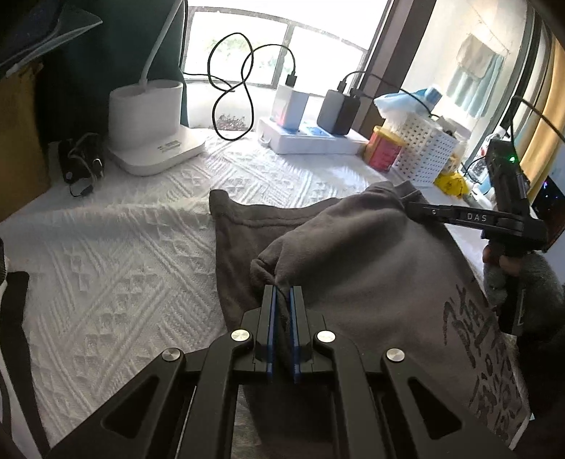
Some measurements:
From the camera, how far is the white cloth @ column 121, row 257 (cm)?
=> 12.1 cm.
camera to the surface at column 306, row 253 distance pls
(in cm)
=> 13.6 cm.
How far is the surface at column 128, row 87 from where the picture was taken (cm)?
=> 15.6 cm.
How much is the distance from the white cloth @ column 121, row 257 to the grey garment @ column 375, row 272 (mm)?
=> 183 mm.
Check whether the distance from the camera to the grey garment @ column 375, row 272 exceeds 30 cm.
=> No.
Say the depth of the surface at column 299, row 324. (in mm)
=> 86 mm.
